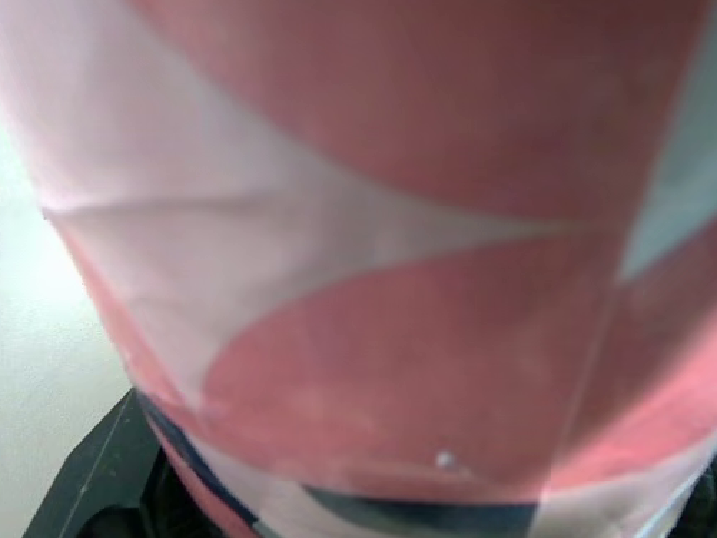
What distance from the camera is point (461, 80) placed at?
4.6 centimetres

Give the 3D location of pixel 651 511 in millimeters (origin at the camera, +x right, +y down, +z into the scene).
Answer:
(33, 27, 62)

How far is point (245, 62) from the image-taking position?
0.157 feet

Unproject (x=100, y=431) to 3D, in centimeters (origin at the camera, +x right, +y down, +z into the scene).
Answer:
(-3.3, 2.1, 7.1)

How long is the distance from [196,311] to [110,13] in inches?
1.11

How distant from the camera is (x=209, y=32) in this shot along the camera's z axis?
0.05 m

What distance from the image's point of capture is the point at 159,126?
0.05 meters

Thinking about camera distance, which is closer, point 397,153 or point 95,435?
point 397,153

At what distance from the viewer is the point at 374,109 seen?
0.05m

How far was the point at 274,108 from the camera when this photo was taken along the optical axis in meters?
0.05

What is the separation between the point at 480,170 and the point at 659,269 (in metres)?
0.02

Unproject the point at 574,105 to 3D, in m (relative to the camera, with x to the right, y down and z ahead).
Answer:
(0.018, -0.014, 0.047)

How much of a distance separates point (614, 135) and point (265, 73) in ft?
0.10

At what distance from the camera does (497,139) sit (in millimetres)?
47

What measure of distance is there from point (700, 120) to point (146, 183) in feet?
0.17

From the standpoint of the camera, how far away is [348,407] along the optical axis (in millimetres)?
53

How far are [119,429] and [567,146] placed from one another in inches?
2.42

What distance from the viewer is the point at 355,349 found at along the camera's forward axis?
52mm
